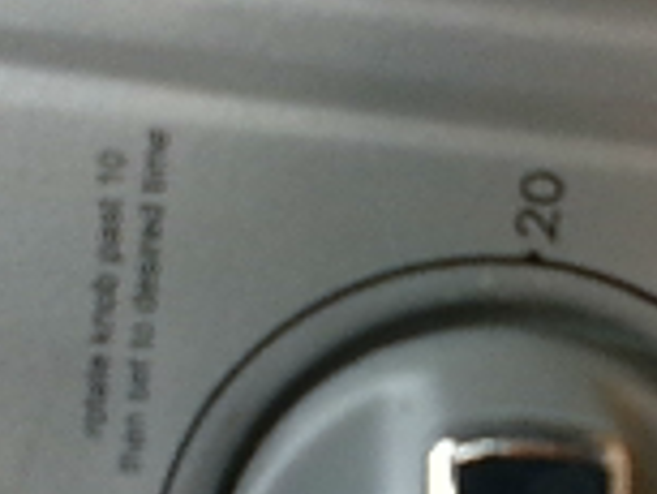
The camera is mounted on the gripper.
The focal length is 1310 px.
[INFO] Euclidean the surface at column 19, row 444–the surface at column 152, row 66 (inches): 1.0
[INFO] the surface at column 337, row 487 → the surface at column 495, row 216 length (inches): 0.8
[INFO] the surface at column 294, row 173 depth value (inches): 3.1
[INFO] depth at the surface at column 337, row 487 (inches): 3.1
